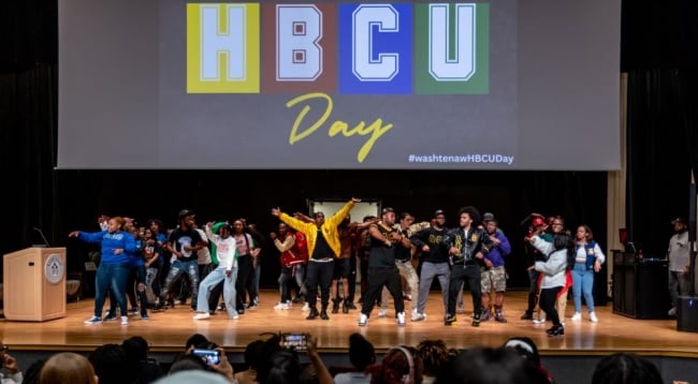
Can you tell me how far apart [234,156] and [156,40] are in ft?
4.62

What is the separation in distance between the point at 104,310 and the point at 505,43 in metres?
6.75

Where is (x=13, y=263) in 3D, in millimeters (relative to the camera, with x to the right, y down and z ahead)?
(-4138, 881, 9352)

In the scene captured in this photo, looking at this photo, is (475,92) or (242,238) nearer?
(475,92)

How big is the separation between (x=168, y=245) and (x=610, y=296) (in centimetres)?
761

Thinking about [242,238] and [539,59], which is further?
[242,238]

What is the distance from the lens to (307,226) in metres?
9.34

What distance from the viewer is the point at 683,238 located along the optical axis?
10.2 m

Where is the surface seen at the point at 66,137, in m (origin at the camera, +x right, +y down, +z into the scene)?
(-2.86, -0.55, 7.66)

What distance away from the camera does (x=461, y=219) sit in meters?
8.61

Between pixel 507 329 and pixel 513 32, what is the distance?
11.3 ft

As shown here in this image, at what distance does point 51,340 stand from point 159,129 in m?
2.37

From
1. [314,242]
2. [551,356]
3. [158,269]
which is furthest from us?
[158,269]

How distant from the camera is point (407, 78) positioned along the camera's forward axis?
7531 millimetres

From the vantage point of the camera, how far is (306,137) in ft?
25.0

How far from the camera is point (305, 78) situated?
757 centimetres

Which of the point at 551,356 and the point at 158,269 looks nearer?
the point at 551,356

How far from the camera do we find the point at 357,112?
7.59 meters

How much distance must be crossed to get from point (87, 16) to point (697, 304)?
7311 mm

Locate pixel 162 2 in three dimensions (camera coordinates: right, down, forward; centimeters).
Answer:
(-187, -190, 762)

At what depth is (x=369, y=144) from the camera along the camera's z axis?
7.57 m

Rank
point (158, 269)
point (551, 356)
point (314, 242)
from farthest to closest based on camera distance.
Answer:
point (158, 269)
point (314, 242)
point (551, 356)

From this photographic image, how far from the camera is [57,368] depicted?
8.39ft
